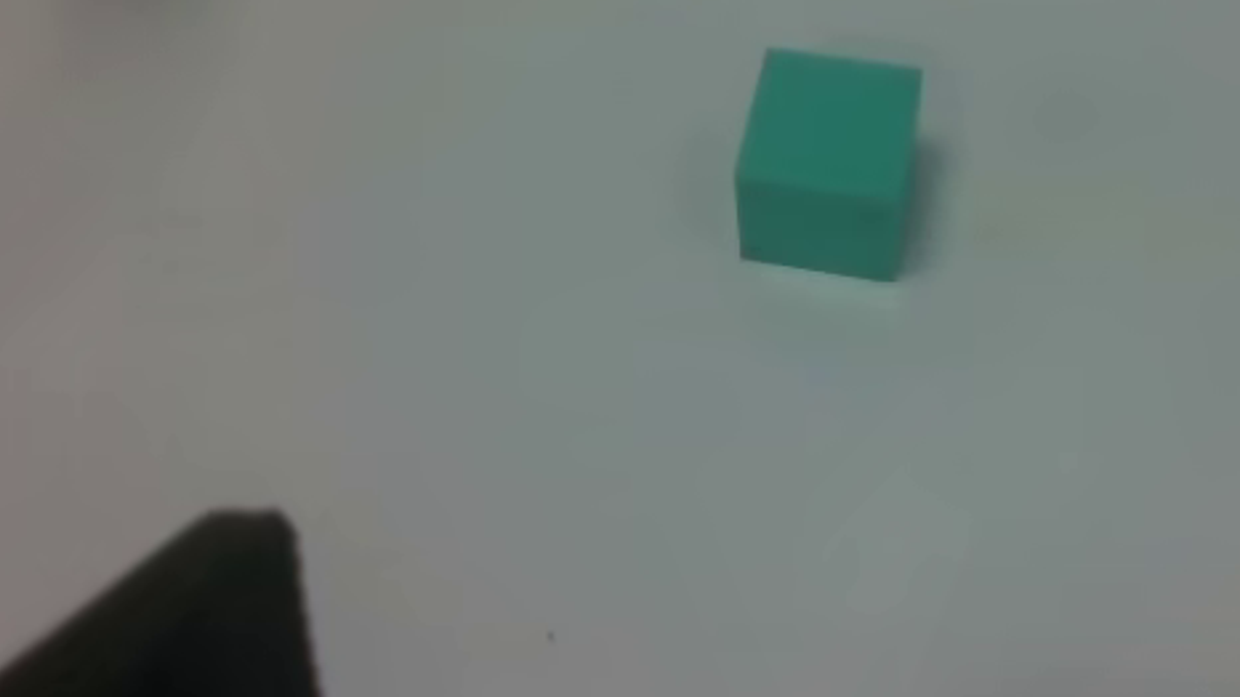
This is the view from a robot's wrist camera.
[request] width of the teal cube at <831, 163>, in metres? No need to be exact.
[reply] 0.04 metres
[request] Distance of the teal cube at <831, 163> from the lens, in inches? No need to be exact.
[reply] 15 inches
